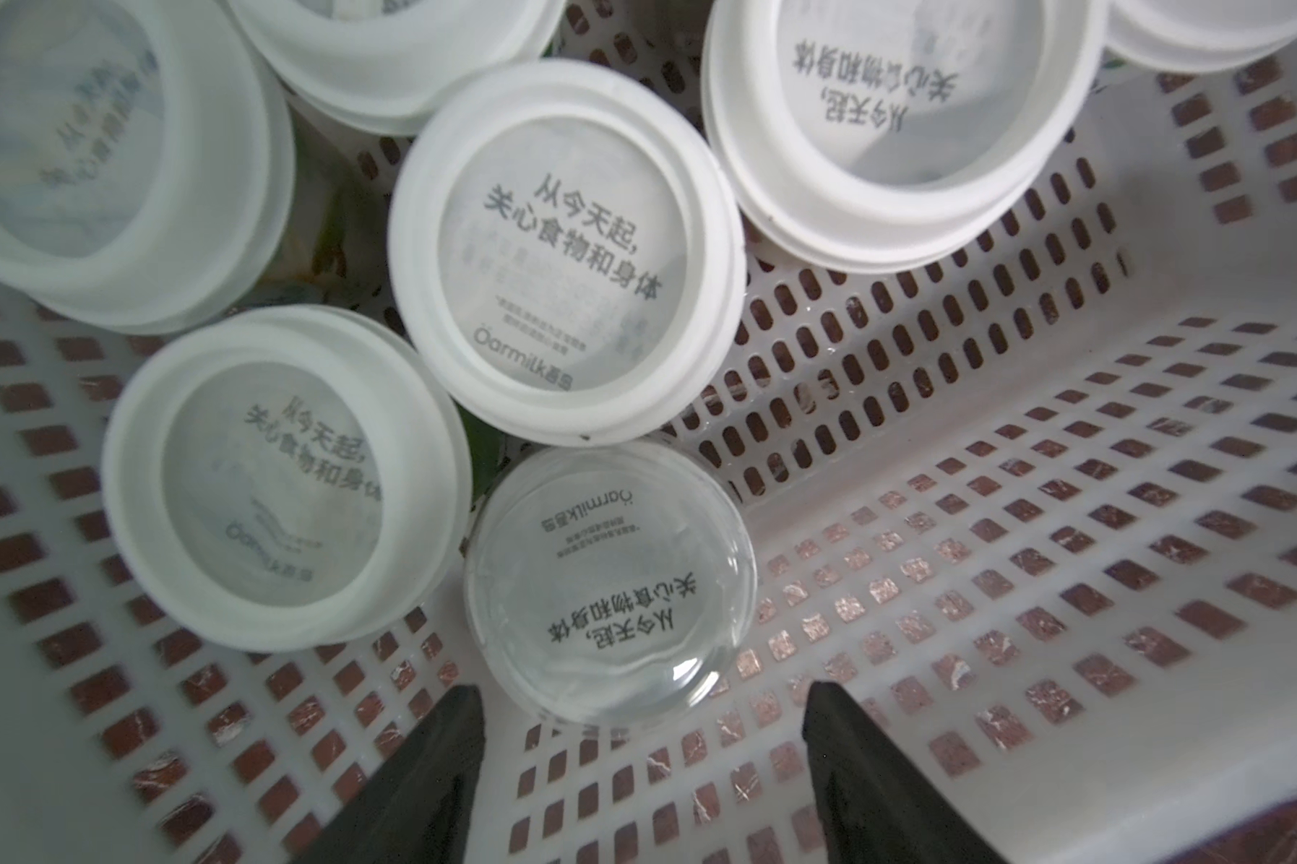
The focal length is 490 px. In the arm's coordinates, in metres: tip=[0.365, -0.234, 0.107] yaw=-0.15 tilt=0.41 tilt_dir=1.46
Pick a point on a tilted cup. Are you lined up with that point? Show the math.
Tilted cup: at (612, 581)
Where the gripper would land: (644, 635)
Gap right in the image ≈ -0.008 m
Gap up in the image ≈ 0.013 m
Image right, in the arm's axes = (cos(yaw), sin(yaw)) = (cos(-0.15), sin(-0.15)) = (0.989, -0.149)
Image up, in the arm's axes = (-sin(yaw), cos(yaw)) = (0.149, 0.989)
Move = gap right × image right + gap up × image up = -0.008 × (0.989, -0.149) + 0.013 × (0.149, 0.989) = (-0.006, 0.014) m
Goal = tip + move = (0.365, -0.234) + (-0.006, 0.014) = (0.359, -0.220) m
Length of the move = √((-0.006)² + 0.014²) = 0.015 m
Lined up (within 0.02 m)? 0.015 < 0.02, so yes
